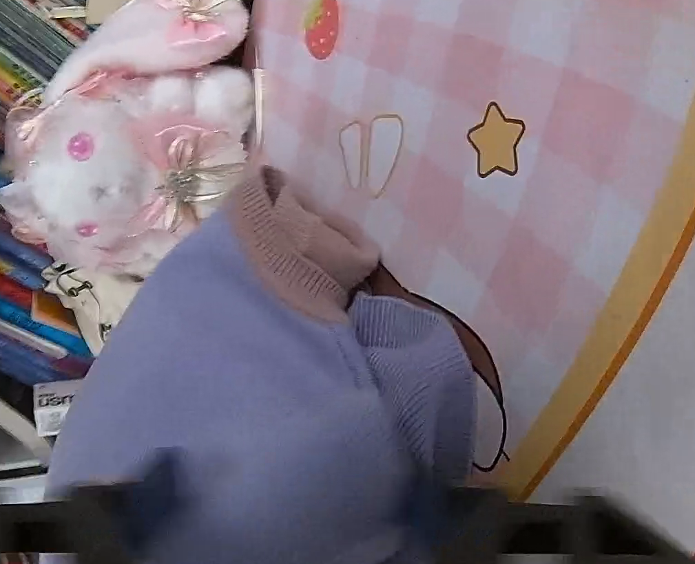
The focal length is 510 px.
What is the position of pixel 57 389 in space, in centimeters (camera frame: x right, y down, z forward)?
(-32.8, 11.8, 50.9)

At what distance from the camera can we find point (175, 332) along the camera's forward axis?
0.550ft

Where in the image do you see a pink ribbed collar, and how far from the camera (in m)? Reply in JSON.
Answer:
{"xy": [299, 252], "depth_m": 0.183}

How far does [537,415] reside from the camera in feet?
0.486

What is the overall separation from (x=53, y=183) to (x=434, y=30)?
247mm

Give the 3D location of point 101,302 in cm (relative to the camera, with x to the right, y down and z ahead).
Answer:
(-23.3, 1.7, 45.0)

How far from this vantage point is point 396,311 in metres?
0.174

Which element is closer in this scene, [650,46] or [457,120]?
[650,46]

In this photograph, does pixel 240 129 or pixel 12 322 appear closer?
pixel 240 129

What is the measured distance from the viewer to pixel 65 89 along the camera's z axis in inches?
10.61

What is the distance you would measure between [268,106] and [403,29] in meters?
0.141

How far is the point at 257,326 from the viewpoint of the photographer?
16.4 centimetres

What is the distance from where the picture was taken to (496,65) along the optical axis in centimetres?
15.3

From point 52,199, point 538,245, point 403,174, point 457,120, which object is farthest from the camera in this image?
point 52,199

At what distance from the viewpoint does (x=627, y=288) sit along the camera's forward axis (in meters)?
0.121

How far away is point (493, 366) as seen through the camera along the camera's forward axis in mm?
161

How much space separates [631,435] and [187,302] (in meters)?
0.149

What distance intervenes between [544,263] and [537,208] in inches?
0.64
